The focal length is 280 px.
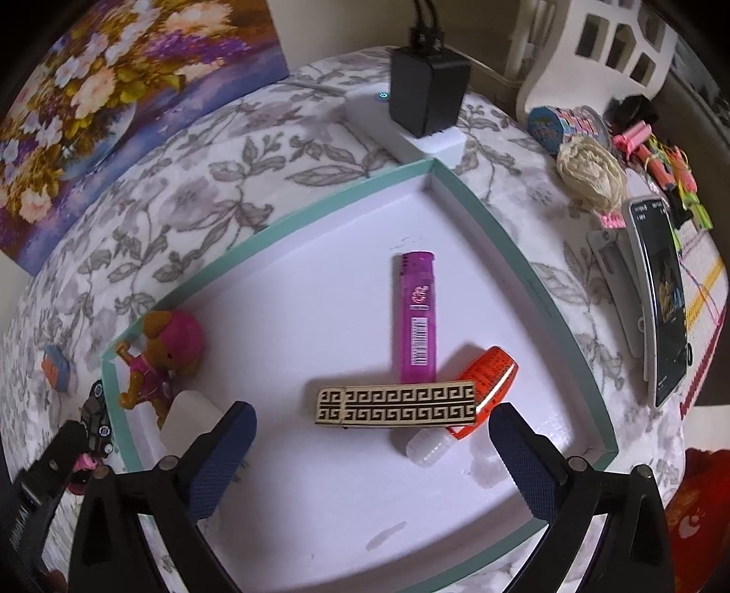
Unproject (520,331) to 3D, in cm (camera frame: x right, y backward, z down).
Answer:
(9.5, -15.9, 0.6)

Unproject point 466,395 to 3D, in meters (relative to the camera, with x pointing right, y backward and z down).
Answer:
(0.044, -0.120, 0.034)

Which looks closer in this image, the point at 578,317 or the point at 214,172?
the point at 578,317

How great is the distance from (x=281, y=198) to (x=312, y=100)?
0.492 feet

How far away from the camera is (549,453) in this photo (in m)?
0.067

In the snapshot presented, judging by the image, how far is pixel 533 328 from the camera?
156 millimetres

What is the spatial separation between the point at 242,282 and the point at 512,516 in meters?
0.237

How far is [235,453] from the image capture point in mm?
83

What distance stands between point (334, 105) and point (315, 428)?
295 millimetres

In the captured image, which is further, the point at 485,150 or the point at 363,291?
the point at 485,150

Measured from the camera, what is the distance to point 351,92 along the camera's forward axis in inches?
7.61

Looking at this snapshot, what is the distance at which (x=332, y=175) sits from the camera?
0.201 meters

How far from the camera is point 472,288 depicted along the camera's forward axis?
16.8 cm

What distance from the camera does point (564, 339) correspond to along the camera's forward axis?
5.34 inches

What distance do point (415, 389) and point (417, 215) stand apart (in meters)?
0.121

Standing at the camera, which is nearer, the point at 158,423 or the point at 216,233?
the point at 158,423

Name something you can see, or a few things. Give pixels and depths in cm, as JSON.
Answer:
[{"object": "white cap", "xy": [430, 447], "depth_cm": 13.1}, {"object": "purple lighter", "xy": [415, 315], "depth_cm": 15.4}, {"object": "tray", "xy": [479, 201], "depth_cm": 15.3}, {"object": "leaf-patterned cloth", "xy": [205, 183], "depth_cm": 20.9}]

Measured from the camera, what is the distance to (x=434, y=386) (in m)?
0.125
